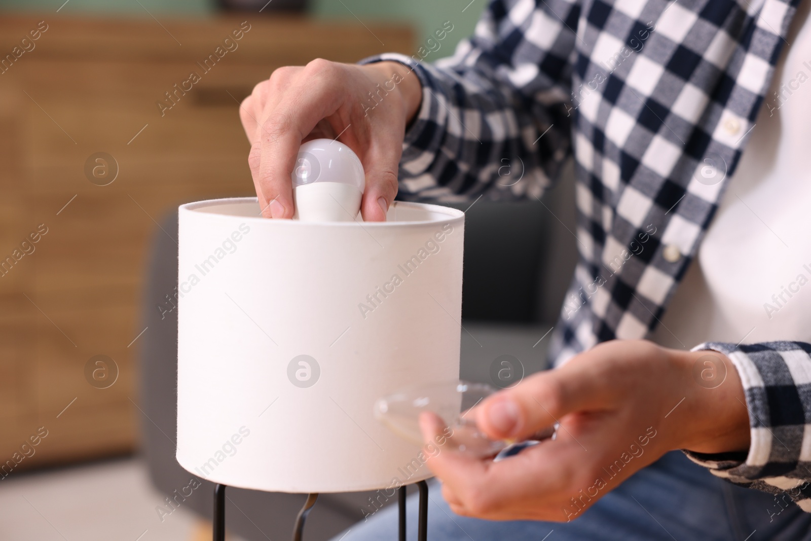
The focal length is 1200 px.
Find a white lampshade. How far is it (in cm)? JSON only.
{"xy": [310, 341], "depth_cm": 61.3}
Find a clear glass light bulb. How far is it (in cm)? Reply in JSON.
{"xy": [448, 419], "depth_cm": 59.4}
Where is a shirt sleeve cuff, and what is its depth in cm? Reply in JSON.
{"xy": [424, 119], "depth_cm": 85.5}
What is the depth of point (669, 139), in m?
0.895
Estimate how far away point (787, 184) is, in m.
0.844
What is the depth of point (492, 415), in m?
0.557
